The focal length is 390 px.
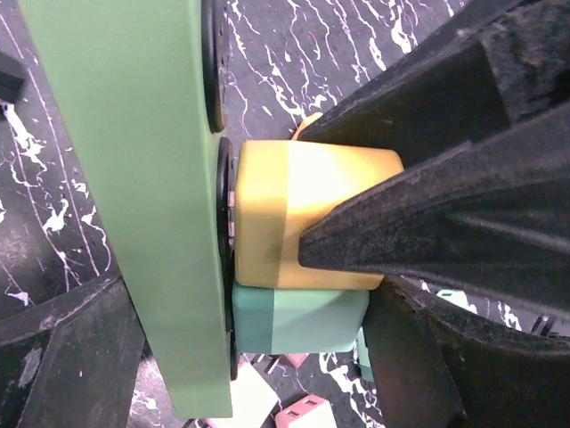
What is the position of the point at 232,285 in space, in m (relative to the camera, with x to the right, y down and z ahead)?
(-0.016, 0.022, 0.118)

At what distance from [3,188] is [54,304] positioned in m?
0.165

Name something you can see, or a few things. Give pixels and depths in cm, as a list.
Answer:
- yellow plug [290,214]: 9.2 cm
- strip [157,178]: 8.2 cm
- teal plug [294,316]: 11.7 cm

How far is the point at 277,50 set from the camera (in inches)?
13.46

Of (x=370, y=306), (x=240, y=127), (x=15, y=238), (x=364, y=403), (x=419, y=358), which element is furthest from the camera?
(x=364, y=403)

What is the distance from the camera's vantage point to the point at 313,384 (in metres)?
0.318

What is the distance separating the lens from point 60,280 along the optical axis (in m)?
0.222

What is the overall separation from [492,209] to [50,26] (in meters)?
0.085

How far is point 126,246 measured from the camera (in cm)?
9.5

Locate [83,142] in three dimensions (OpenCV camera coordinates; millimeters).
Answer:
(-40, -14, 74)

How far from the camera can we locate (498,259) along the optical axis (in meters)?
0.091

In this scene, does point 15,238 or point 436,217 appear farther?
point 15,238

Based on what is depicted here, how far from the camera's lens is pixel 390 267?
0.313 ft

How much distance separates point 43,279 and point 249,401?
15.3 centimetres

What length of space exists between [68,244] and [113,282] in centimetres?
14.5

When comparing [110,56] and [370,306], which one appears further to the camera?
[370,306]

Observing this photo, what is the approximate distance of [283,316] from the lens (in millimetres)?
117

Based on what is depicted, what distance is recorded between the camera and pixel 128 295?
0.378 feet
